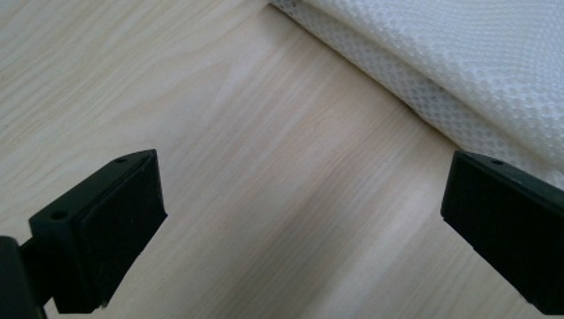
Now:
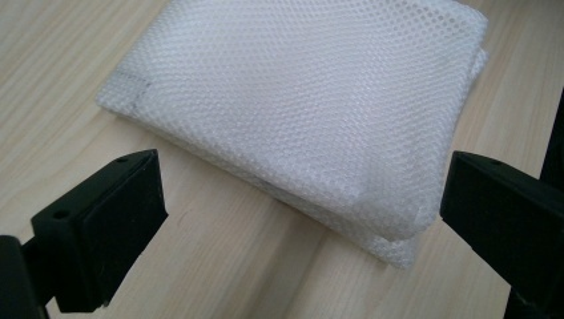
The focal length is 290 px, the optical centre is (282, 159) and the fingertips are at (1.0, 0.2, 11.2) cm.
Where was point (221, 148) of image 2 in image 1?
[389, 35]
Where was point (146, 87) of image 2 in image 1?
out of view
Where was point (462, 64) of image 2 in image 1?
out of view
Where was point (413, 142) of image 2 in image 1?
out of view
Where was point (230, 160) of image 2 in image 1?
[396, 50]
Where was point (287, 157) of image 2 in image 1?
[463, 56]
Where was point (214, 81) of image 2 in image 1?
out of view
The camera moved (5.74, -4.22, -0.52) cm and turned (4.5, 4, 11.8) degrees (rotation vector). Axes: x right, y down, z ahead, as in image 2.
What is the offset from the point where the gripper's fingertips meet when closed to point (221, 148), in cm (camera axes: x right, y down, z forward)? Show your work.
Match in image 1: (389, 35)
Lens distortion: small
Corrected for the turn = (389, 35) rotated by (-4.5, -4, -11.8) degrees = (340, 47)
Parallax in x = 340 - 221 = 119 px
Pixels from centre = 340 - 282 = 58 px
Depth = (focal length * move right - pixels from centre * move ahead) / parallax = (290 * 5.74 - 58 * (-0.52)) / 119 = (1664.6 - (-30.16)) / 119 = 1694.76 / 119 = 14.2 cm
Right of the camera = (x - centre x) * depth / focal length = (221 - 282) * 14.2 / 290 = -3.0 cm
Down from the camera = (y - centre y) * depth / focal length = (148 - 159) * 14.2 / 290 = -0.5 cm
Offset = (right, down, depth) - fingertips = (-3.0, -0.5, 14.2) - (1.0, 0.2, 11.2) = (-4.0, -0.7, 3.0) cm
Between the fingers? no
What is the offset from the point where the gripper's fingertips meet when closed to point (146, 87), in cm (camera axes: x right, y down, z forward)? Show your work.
Match in image 1: out of view, so can't triangulate
Depth: about 14.7 cm
Right of the camera = (x - centre x) * depth / focal length = (146 - 282) * 14.7 / 290 = -6.9 cm
Down from the camera = (y - centre y) * depth / focal length = (87 - 159) * 14.7 / 290 = -3.6 cm
Offset = (right, down, depth) - fingertips = (-6.9, -3.6, 14.7) - (1.0, 0.2, 11.2) = (-7.9, -3.8, 3.5) cm
Between the fingers? no
